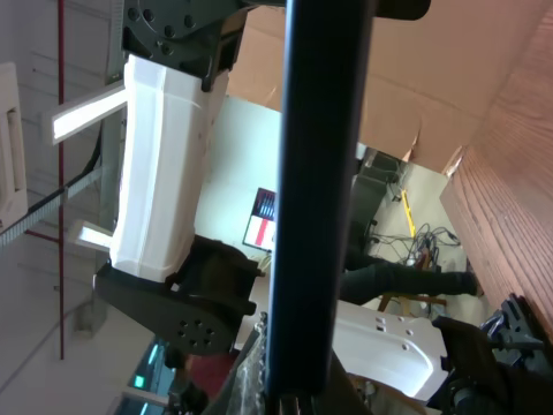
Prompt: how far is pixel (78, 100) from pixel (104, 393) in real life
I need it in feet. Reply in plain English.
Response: Estimated: 11.9 ft.

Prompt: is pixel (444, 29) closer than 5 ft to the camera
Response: Yes.

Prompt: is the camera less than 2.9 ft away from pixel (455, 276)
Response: No.

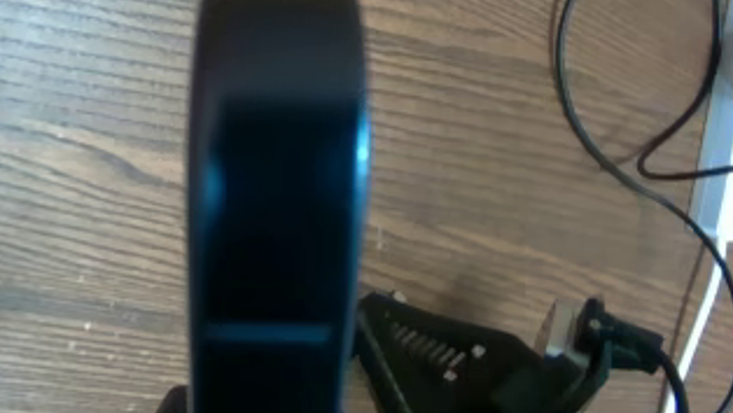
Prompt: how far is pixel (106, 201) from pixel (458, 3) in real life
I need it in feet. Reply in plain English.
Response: Estimated: 0.8 ft.

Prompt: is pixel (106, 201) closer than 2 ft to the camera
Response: Yes.

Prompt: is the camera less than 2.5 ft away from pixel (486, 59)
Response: Yes.

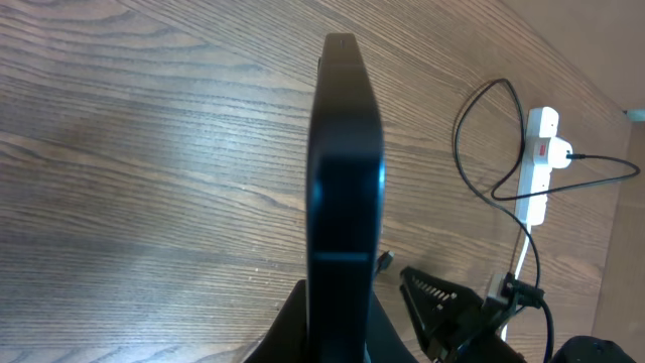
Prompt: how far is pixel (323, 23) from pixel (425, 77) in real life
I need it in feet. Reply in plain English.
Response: Estimated: 0.5 ft.

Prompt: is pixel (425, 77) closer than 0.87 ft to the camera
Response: No.

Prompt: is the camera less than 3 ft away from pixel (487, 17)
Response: Yes.

